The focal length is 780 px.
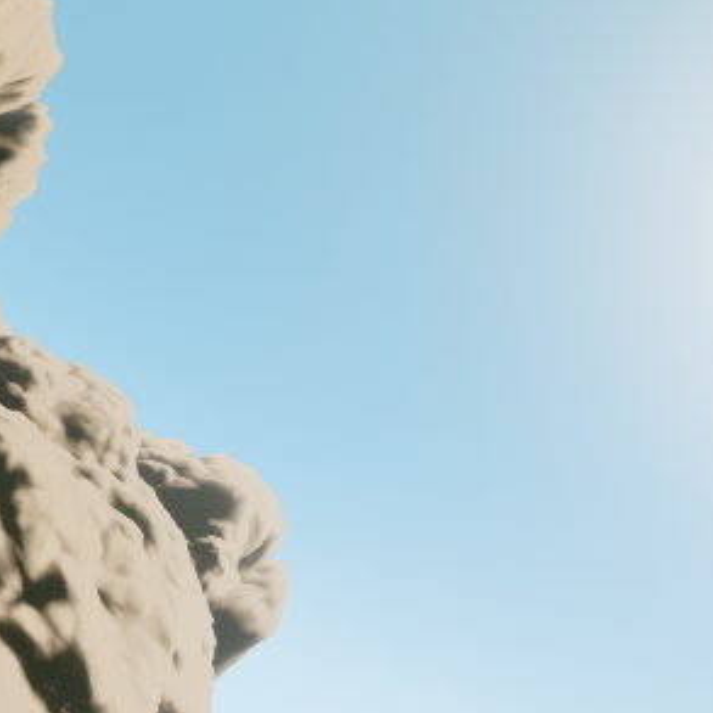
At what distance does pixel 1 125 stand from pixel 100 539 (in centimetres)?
2091

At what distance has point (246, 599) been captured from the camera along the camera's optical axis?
70.3 metres

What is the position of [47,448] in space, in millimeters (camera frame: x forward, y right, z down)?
(42713, -18110, 5417)

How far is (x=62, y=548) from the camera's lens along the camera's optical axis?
34574mm

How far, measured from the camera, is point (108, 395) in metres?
53.0

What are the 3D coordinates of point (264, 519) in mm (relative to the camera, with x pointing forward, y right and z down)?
(73231, -9265, 15650)

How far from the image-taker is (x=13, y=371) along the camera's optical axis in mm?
46572

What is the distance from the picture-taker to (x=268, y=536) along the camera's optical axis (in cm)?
7621

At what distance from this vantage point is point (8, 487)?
34.6 meters

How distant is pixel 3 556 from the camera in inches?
1239

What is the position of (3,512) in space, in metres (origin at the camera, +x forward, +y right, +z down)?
(33.11, -16.20, 7.15)

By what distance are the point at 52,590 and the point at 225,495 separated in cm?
3288

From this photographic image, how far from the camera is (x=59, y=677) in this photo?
1165 inches

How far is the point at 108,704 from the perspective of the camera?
29547 mm
